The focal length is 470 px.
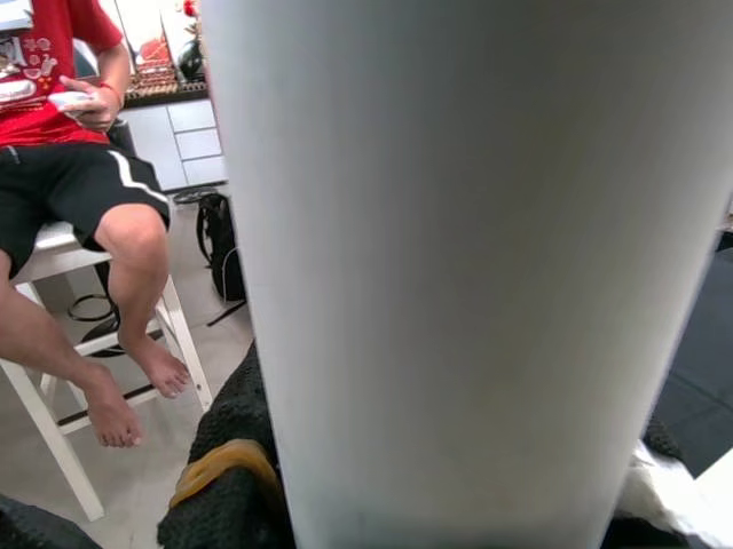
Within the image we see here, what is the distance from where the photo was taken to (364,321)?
0.054 metres

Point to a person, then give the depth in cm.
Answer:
(80, 172), 91.2 cm

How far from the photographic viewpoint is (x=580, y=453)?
6.1cm

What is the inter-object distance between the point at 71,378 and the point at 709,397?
93.0 centimetres

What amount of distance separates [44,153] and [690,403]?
3.542 ft

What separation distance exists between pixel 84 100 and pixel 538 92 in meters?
1.073

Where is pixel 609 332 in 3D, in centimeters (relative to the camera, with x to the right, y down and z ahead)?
(2.8, 0.8, 5.3)

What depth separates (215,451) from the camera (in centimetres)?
6.5

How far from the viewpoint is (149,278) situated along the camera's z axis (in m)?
0.896

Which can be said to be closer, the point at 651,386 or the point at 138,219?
the point at 651,386

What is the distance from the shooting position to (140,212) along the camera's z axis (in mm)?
893

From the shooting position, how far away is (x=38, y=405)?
2.908 ft

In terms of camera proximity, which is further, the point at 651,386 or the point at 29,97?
the point at 29,97

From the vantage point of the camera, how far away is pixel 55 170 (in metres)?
0.897

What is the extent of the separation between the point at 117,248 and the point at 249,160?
0.931 metres

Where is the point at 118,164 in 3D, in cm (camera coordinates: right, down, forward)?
(-51.2, -20.9, 94.7)

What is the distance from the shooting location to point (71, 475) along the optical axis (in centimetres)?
99.1

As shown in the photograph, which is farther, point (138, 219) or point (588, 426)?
point (138, 219)
